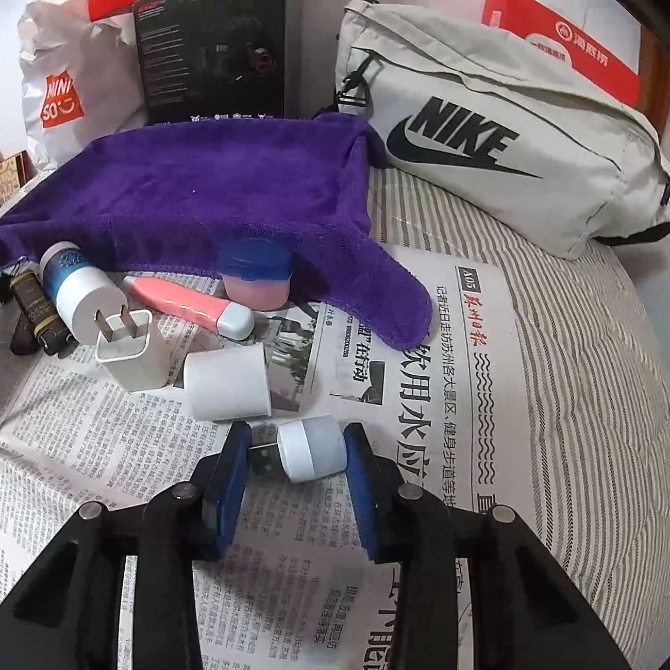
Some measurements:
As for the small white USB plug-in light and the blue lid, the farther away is the blue lid.
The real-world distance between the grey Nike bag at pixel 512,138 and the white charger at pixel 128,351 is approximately 12 in.
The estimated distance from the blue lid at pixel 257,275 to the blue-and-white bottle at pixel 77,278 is 4 in.
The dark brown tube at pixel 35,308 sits 6 in from the camera.
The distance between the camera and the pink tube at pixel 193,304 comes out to 6 in.
